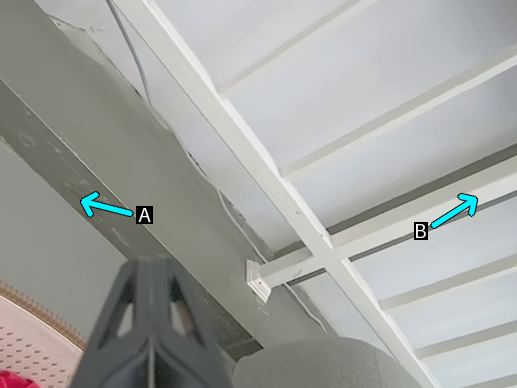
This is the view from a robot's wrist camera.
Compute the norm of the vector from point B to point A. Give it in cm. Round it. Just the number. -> 65
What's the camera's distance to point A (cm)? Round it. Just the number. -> 74
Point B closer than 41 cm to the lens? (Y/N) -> N
